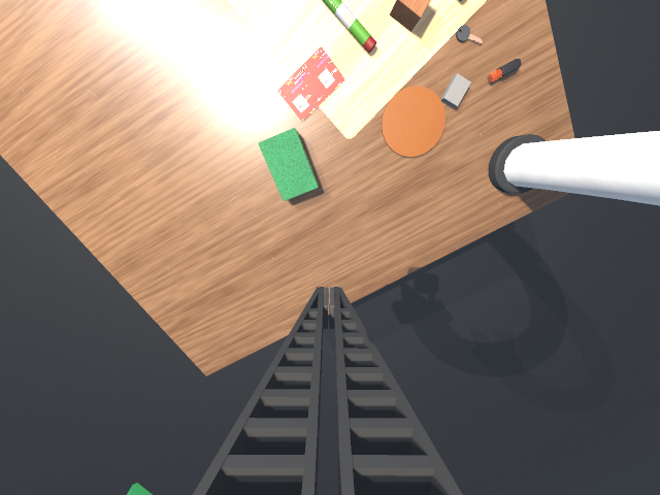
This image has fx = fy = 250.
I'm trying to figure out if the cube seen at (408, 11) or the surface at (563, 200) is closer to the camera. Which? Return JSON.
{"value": "cube seen at (408, 11)"}

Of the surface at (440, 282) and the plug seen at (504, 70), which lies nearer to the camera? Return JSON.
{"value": "plug seen at (504, 70)"}

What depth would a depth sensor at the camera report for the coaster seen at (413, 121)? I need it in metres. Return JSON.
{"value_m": 0.385}

